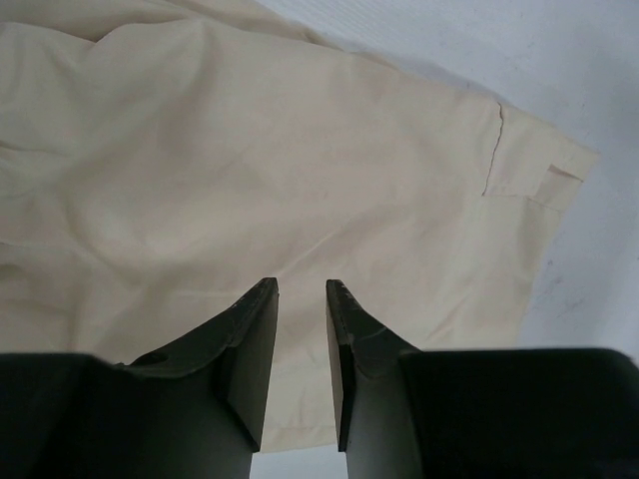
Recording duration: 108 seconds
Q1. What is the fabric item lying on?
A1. The beige fabric is lying on a pale, whitish surface.

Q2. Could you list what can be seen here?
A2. Beige fabric, a pale surface, dark gripper fingers

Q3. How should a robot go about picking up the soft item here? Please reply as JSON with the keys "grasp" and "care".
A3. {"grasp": "pinch a fold or an edge between the fingers", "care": "lift slowly so the fabric doesn't slip or snag"}

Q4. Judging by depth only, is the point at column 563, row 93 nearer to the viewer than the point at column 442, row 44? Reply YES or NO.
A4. NO.

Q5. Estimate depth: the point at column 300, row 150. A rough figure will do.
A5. Approx. 8 inches.

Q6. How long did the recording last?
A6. The recording lasted 108 seconds.

